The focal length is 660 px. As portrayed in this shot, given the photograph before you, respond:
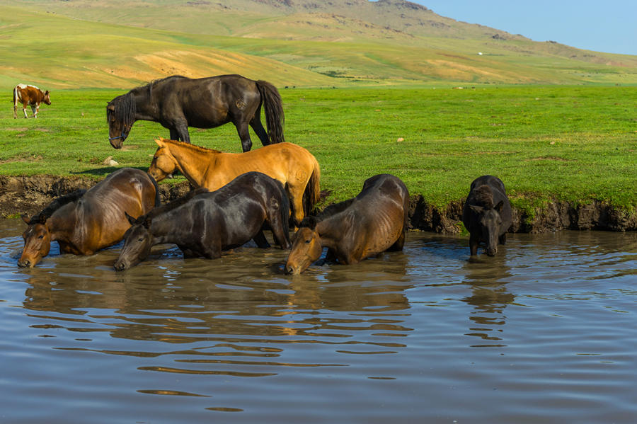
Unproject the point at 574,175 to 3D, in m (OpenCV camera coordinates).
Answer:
(5.84, -0.84, 15.16)

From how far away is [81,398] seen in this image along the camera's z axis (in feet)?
16.0

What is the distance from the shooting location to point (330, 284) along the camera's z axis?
888cm

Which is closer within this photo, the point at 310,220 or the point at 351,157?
the point at 310,220

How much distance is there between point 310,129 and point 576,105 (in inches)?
764

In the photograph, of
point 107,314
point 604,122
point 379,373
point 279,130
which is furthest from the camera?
point 604,122

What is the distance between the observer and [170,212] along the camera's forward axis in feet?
33.7

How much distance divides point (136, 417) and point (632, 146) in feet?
65.2

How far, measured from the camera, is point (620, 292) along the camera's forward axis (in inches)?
318

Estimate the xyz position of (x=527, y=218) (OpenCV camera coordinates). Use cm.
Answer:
(393, 12, 1247)

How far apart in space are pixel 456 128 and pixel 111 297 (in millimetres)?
22421

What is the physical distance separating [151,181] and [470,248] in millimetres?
5961

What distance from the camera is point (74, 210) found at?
10.9m

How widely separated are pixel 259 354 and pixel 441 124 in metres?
25.4

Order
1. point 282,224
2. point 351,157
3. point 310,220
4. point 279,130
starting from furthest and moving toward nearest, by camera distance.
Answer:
1. point 351,157
2. point 279,130
3. point 282,224
4. point 310,220

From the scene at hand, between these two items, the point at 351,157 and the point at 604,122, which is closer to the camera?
the point at 351,157

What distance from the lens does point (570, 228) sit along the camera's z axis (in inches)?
500

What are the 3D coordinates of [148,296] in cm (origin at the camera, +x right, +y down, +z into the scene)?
(-213, 105, 831)

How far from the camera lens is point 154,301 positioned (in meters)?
8.00

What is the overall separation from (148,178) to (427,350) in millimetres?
7916

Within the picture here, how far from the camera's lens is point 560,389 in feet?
16.2

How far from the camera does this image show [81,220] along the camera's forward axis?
10922mm

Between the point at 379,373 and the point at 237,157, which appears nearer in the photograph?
the point at 379,373
